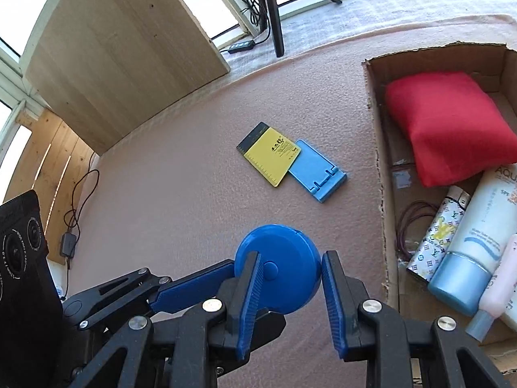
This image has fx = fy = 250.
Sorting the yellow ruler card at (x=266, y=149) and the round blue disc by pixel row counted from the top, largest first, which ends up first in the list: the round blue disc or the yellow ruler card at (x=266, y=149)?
the round blue disc
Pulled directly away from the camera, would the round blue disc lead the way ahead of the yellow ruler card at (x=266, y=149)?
no
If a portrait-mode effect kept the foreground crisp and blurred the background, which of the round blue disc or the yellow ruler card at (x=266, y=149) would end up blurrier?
the yellow ruler card
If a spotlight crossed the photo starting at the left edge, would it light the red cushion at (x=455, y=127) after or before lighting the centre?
after
